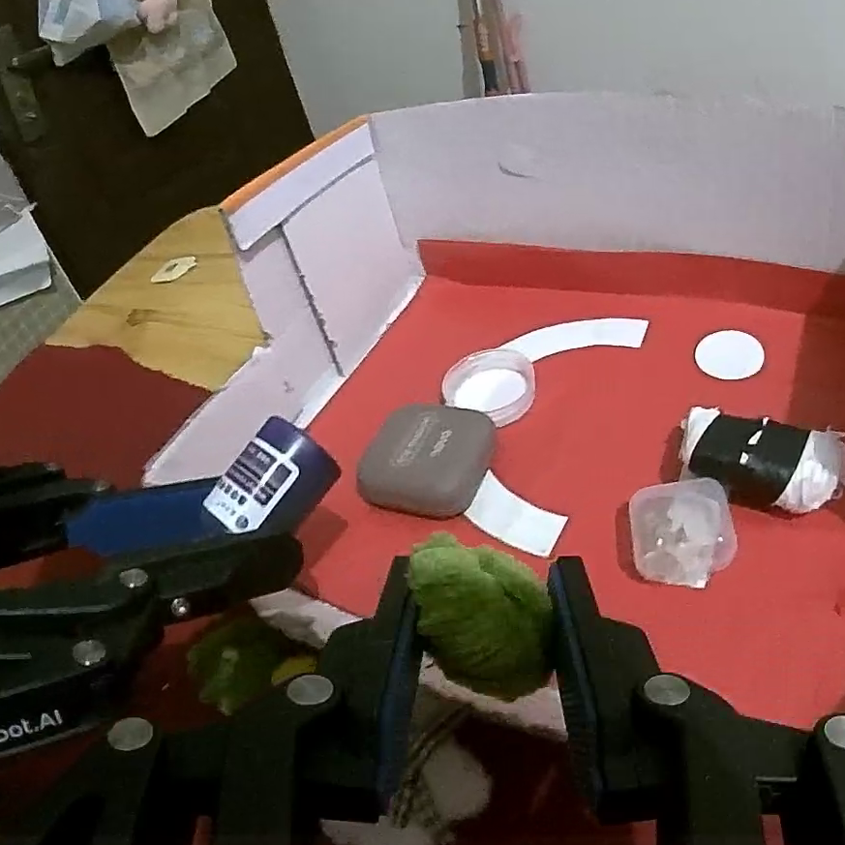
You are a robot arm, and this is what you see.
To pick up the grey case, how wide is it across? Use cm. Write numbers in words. Five centimetres
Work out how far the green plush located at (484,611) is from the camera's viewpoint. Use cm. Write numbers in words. Ten centimetres
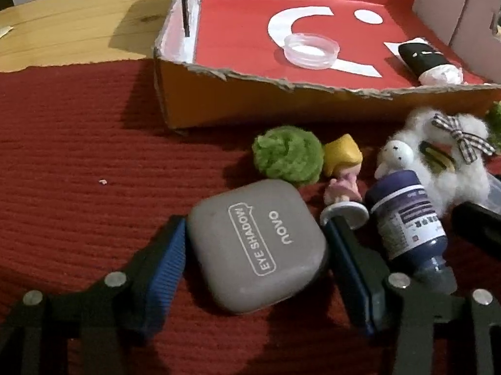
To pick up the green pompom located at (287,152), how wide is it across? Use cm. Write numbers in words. Three centimetres
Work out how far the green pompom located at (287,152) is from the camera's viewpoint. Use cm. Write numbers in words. Thirteen centimetres
